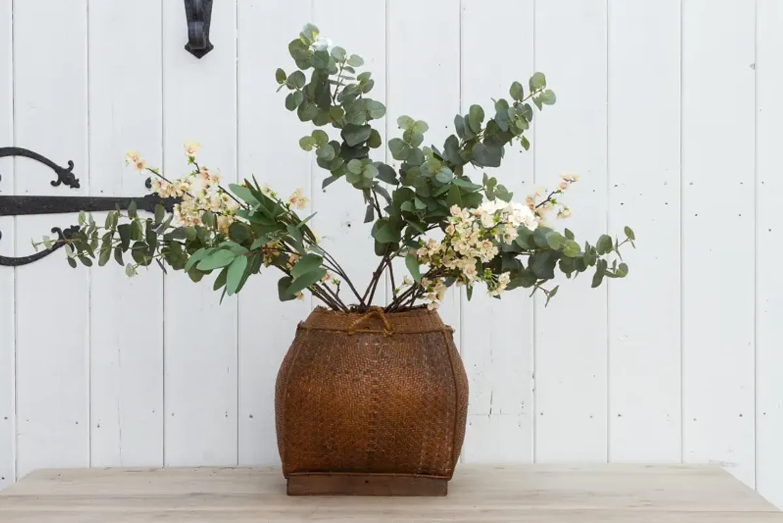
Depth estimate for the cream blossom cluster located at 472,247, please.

1.72 m

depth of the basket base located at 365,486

1.84 m

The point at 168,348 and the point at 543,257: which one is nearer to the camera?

the point at 543,257

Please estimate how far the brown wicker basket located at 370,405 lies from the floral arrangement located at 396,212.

0.30 m

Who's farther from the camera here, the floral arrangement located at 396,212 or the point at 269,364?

the point at 269,364

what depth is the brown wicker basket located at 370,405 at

1.76 m

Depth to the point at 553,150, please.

2.19 m

